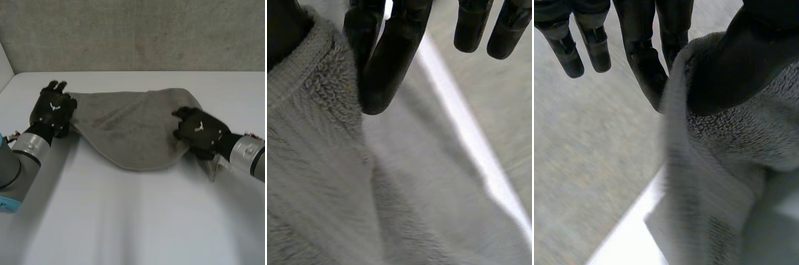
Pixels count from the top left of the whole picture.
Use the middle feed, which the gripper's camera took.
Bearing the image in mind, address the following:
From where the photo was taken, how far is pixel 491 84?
717 mm

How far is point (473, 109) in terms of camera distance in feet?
2.386

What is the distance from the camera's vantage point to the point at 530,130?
2.060 ft

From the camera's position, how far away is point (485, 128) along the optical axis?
69.3cm

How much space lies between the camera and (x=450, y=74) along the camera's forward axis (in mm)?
802

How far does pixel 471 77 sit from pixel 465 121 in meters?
0.164

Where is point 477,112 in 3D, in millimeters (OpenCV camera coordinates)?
(181, -47, 719)

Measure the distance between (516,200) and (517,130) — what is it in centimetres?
14.5

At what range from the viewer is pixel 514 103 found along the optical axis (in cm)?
66.9

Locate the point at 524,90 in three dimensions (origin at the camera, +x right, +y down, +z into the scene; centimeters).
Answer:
(26.5, -9.0, 66.3)

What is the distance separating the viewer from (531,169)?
0.603 meters

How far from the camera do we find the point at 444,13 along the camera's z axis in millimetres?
891
